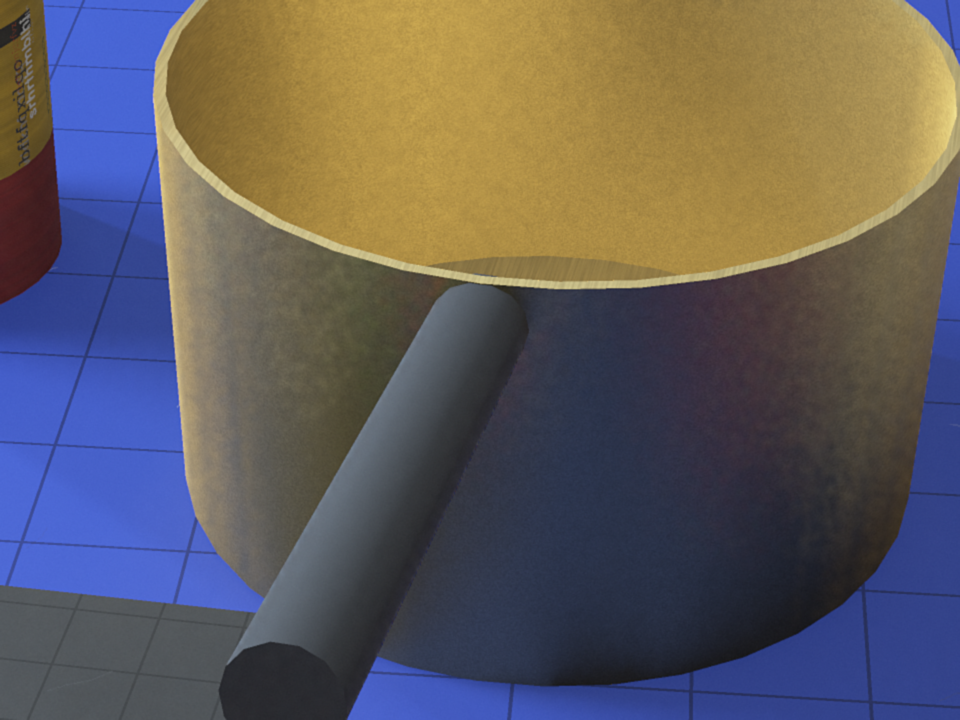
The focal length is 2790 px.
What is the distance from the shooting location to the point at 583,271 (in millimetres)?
820

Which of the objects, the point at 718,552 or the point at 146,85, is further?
the point at 146,85

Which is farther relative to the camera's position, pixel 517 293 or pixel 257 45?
pixel 257 45

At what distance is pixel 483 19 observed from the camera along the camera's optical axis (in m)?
0.784

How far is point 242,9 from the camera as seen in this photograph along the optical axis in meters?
0.734

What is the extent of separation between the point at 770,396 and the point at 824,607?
80 mm

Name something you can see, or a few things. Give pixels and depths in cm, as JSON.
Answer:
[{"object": "pot", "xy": [620, 402], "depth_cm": 62.3}]

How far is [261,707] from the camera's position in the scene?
1.514 ft

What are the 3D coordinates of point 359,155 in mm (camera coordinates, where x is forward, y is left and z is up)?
(791, 34, 58)

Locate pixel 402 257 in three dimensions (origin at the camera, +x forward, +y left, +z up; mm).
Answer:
(817, 23, 30)

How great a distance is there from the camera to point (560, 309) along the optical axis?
608 millimetres

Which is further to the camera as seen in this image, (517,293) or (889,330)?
(889,330)

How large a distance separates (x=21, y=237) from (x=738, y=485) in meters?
0.257

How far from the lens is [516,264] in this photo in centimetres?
82.3

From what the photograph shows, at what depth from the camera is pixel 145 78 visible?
92.5 centimetres

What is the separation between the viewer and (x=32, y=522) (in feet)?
2.371

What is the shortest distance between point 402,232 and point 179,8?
0.641ft

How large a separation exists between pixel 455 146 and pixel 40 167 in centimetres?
12.0
